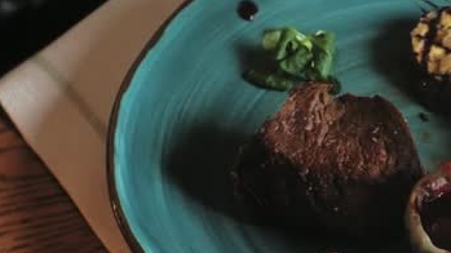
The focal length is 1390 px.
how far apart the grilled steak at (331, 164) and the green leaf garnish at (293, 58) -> Somewhere around 88 millimetres.
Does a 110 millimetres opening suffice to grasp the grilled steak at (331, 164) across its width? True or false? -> True
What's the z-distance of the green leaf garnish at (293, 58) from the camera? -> 683 millimetres from the camera.
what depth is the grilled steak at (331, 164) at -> It's roughly 614 millimetres from the lens.
